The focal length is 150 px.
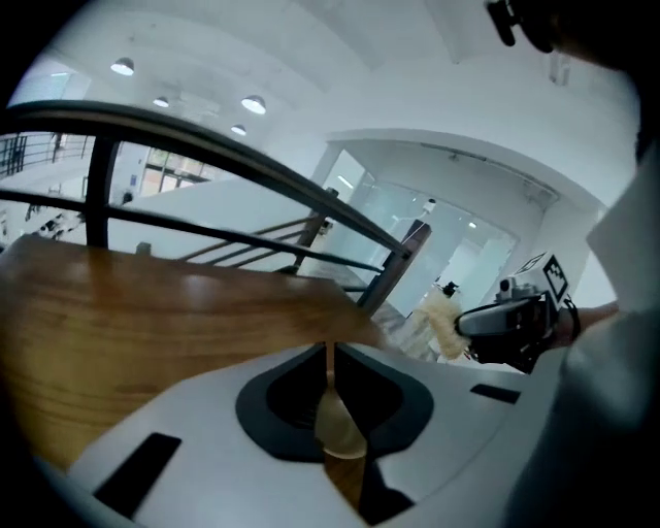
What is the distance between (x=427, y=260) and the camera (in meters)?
2.732

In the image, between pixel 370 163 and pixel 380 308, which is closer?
pixel 380 308

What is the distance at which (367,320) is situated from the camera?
0.496 meters

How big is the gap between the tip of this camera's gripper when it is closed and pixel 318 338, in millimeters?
238

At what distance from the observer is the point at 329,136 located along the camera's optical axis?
2.315 metres

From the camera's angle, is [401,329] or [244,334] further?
[401,329]

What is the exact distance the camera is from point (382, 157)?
3.160 metres

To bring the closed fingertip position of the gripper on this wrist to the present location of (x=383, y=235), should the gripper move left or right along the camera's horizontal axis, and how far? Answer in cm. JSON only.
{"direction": "right", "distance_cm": 29.6}

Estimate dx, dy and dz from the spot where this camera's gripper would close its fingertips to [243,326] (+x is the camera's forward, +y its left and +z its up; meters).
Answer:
(0.142, 0.161, -0.058)

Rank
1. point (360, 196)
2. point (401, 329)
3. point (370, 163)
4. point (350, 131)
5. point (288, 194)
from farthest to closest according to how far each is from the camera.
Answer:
point (360, 196), point (370, 163), point (401, 329), point (350, 131), point (288, 194)

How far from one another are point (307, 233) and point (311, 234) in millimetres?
65

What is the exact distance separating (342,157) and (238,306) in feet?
13.253

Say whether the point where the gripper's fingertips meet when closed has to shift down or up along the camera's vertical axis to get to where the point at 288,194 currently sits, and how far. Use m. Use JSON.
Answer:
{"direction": "up", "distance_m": 0.263}

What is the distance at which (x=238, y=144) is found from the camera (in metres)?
0.286

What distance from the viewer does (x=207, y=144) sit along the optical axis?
241 mm

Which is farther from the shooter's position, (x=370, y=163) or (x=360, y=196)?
(x=360, y=196)

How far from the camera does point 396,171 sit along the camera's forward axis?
10.006 feet

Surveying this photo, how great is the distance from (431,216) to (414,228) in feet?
7.155

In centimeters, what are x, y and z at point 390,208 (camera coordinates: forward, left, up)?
(338.8, -146.7, 133.1)

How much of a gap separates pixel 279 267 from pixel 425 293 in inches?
105.73

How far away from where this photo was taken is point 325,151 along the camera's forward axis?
2608mm

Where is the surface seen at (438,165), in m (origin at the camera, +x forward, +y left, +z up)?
(2.268, -2.094, 1.890)

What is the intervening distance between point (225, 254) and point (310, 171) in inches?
87.36

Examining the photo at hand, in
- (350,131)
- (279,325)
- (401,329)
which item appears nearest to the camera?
(279,325)

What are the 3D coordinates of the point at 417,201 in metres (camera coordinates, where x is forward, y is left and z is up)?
(2.951, -1.927, 1.379)

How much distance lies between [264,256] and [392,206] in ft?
9.792

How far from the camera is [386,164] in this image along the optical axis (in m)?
3.149
